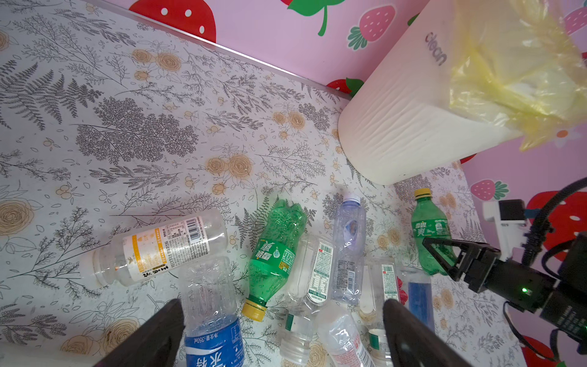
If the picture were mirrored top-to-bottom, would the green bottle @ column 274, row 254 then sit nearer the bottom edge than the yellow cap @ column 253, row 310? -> yes
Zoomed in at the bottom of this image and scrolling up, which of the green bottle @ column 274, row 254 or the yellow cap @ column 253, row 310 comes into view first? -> the yellow cap
